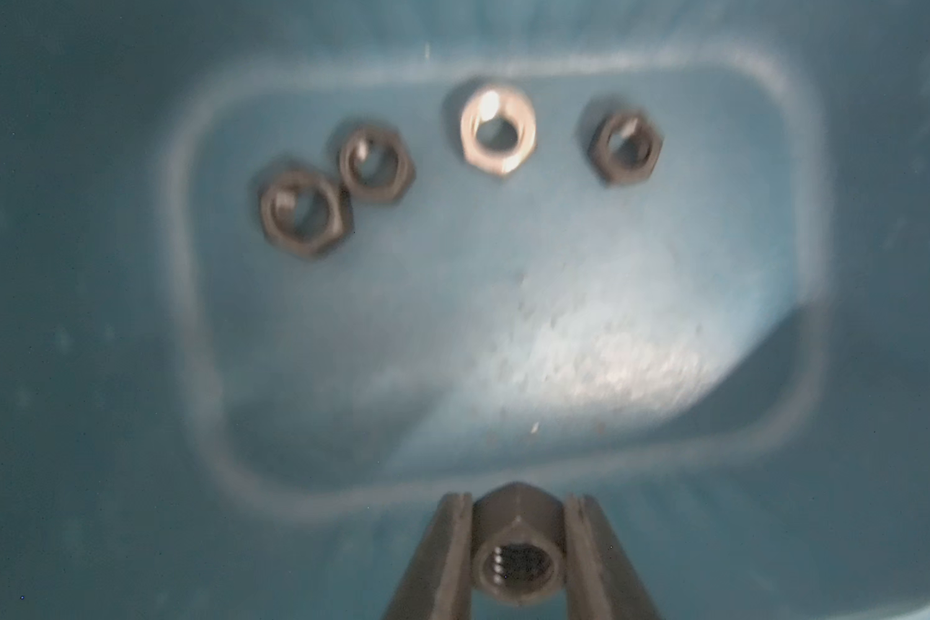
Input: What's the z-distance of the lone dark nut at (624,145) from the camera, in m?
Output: 0.137 m
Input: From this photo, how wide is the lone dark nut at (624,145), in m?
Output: 0.022 m
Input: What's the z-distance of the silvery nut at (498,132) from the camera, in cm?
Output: 13.4 cm
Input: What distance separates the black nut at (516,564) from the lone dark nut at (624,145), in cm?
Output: 11.5 cm
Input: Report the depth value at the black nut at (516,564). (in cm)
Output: 9.1 cm
